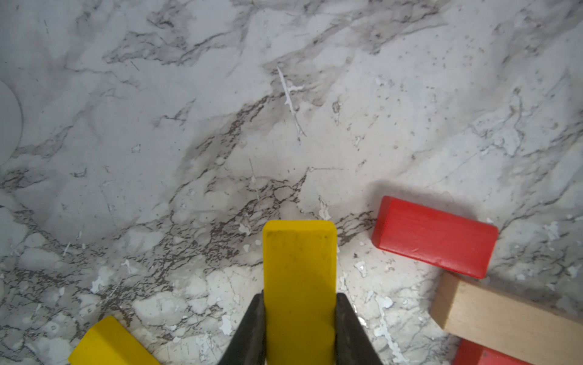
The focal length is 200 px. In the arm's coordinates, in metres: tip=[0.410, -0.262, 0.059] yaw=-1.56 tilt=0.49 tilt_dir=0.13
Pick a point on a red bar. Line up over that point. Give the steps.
Red bar: at (450, 241)
Going straight down, the gripper lands at: (294, 301)
Gap right in the image: about 0.086 m
Gap up in the image: about 0.022 m
Image right, in the arm's axes = (cos(yaw), sin(yaw)) = (cos(-1.56), sin(-1.56)) = (0.011, -1.000)
Image up, in the arm's axes = (-sin(yaw), cos(yaw)) = (1.000, 0.011)
Move = gap right * image right + gap up * image up = 0.086 * (0.011, -1.000) + 0.022 * (1.000, 0.011) = (0.023, -0.086) m
New position = tip + move = (0.410, -0.262) + (0.023, -0.086) = (0.433, -0.348) m
Length of the move = sqrt(0.023^2 + (-0.086)^2) = 0.089 m
Lined up before moving (within 0.02 m)? 0.089 >= 0.02, so no
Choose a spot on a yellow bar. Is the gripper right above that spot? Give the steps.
Yellow bar: at (298, 242)
Going straight down, the gripper lands at: (294, 301)
Gap right in the image: about 0.002 m
Gap up in the image: about 0.029 m
Image right, in the arm's axes = (cos(yaw), sin(yaw)) = (cos(-1.56), sin(-1.56)) = (0.011, -1.000)
Image up, in the arm's axes = (-sin(yaw), cos(yaw)) = (1.000, 0.011)
Move = gap right * image right + gap up * image up = 0.002 * (0.011, -1.000) + 0.029 * (1.000, 0.011) = (0.029, -0.002) m
New position = tip + move = (0.410, -0.262) + (0.029, -0.002) = (0.439, -0.264) m
Length of the move = sqrt(0.029^2 + (-0.002)^2) = 0.029 m
Lined up (within 0.02 m)? 0.029 >= 0.02, so no
